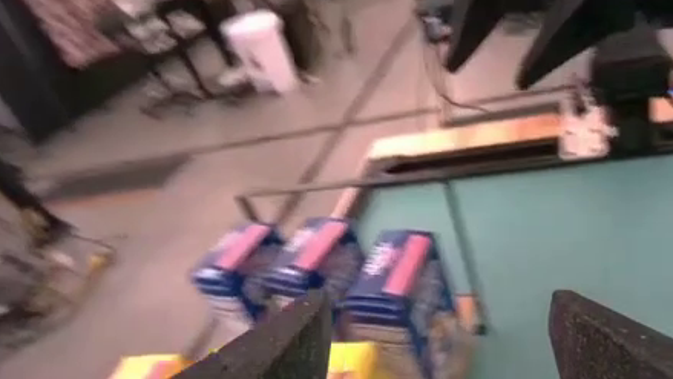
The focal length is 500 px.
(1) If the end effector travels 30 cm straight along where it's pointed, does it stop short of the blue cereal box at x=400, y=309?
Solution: No
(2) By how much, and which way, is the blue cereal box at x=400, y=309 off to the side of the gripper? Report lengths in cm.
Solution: Roughly 0.8 cm left.
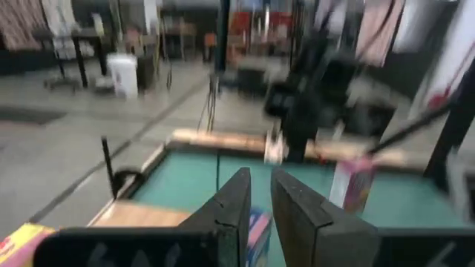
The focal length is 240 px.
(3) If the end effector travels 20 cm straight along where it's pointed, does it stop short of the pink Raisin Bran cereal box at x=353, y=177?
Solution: Yes
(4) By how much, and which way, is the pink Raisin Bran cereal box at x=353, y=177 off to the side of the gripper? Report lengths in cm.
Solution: Roughly 20.9 cm right.
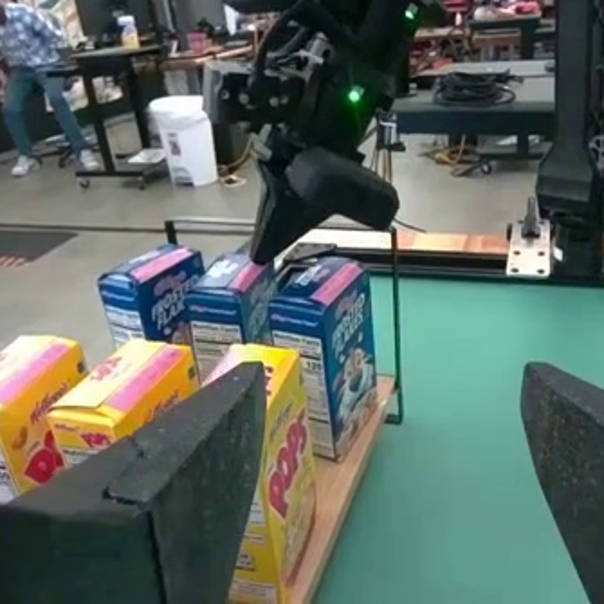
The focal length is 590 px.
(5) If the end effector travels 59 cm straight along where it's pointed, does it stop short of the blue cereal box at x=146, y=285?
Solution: No
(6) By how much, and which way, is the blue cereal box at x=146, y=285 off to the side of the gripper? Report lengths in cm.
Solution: Roughly 15.1 cm left.
